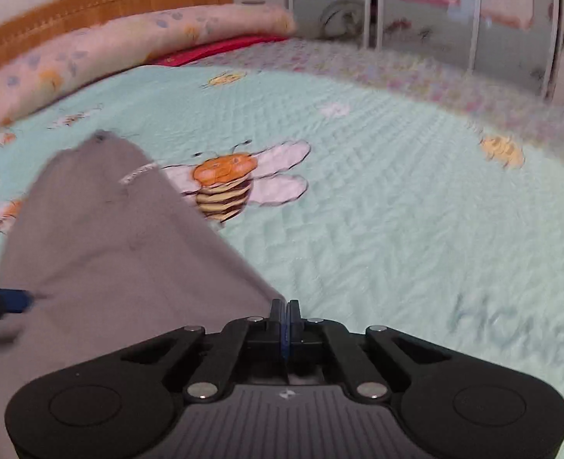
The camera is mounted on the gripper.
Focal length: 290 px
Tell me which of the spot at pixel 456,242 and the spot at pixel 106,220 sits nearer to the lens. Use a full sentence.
For the spot at pixel 456,242 versus the spot at pixel 106,220, closer to the camera is the spot at pixel 456,242.
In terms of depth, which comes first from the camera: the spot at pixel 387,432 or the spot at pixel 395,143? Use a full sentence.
Of the spot at pixel 395,143 and the spot at pixel 387,432, the one nearer the lens is the spot at pixel 387,432.
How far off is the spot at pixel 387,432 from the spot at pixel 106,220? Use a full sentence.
The direct distance between the spot at pixel 106,220 and the spot at pixel 387,432 works out to 273 mm.
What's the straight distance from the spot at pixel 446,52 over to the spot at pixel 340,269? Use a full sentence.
The distance from the spot at pixel 446,52 to the spot at pixel 340,269 is 2123 mm.
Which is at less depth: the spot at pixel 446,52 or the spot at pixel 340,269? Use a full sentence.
Of the two, the spot at pixel 446,52 and the spot at pixel 340,269, the one nearest the camera is the spot at pixel 340,269.
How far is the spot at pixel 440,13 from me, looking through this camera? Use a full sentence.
In camera coordinates, the spot at pixel 440,13 has a depth of 1320 mm.
